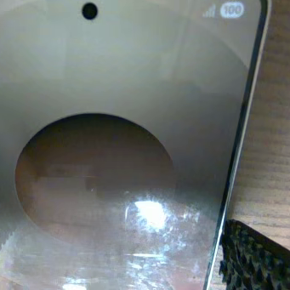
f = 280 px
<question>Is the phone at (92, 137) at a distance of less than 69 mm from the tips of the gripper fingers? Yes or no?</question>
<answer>Yes.</answer>
